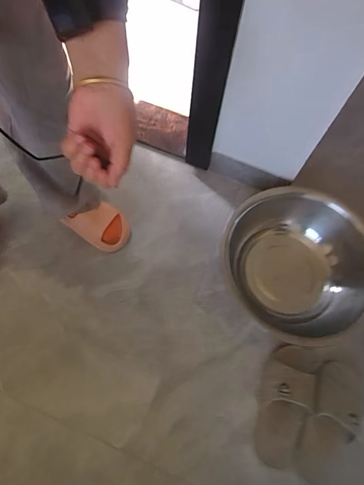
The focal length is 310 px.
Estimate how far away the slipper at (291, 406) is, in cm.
68.2
